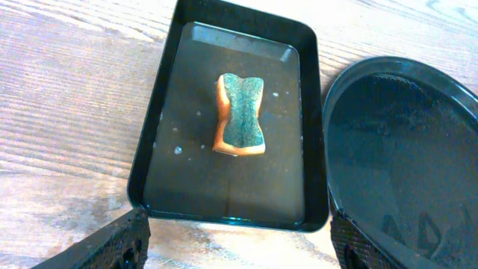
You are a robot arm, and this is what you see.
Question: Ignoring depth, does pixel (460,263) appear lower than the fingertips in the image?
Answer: Yes.

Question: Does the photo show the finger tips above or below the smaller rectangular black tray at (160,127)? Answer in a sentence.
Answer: The finger tips appear below the smaller rectangular black tray at (160,127) in the photo.

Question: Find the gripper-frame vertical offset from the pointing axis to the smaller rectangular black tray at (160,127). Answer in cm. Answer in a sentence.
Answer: The TCP, moving up or down in gripper coordinates to center on the smaller rectangular black tray at (160,127), needs to go 3.5 centimetres down.

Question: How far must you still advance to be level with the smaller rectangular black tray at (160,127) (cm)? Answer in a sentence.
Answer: The gripper's remaining advance to be level with the smaller rectangular black tray at (160,127) is 16.7 centimetres.

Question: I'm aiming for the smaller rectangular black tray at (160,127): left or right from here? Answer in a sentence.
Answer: With the gripper as reference, the smaller rectangular black tray at (160,127) sits to the left.

